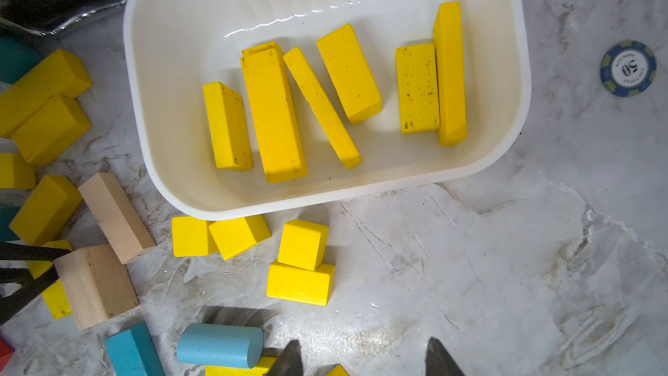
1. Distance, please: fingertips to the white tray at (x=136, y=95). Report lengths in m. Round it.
0.20 m away.
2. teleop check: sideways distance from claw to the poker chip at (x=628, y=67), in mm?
205 mm right.
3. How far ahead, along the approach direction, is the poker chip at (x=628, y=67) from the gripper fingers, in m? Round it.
0.17 m along the approach axis.
